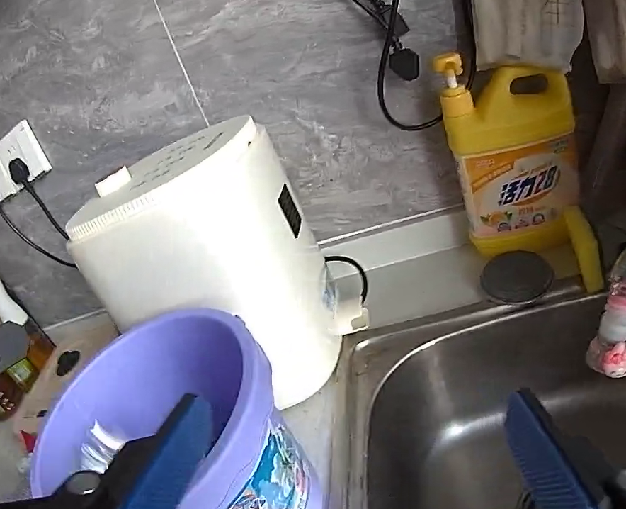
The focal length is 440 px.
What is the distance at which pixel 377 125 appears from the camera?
49.2cm

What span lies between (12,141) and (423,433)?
2.274 ft

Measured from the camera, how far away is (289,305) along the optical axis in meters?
0.382

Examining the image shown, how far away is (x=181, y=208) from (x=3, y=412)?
64.5 cm

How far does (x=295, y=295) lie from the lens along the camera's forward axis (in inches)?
15.27

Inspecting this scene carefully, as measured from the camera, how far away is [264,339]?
14.66 inches

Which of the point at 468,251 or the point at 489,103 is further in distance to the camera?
the point at 468,251

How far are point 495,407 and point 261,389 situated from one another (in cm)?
35.9

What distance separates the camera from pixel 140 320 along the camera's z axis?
36.6 cm

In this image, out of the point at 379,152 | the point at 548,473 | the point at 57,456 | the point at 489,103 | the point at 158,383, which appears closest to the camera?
the point at 548,473

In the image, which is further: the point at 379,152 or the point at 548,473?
the point at 379,152

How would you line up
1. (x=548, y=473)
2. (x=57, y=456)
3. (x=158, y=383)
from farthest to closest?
(x=158, y=383) → (x=57, y=456) → (x=548, y=473)

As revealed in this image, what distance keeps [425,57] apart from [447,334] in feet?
0.998

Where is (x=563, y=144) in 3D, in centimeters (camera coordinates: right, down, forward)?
(26.3, -12.1, 39.8)

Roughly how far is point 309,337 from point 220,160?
183 mm

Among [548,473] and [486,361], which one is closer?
[548,473]

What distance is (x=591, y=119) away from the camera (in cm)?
42.8

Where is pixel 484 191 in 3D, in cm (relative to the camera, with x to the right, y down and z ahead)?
(18.2, -6.9, 43.9)

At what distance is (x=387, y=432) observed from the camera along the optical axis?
0.401 metres

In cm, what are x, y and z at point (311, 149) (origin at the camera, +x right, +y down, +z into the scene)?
(-0.3, -12.6, 51.6)

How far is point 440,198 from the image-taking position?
530 millimetres

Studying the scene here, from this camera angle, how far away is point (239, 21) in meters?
0.440

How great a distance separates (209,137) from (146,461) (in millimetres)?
362
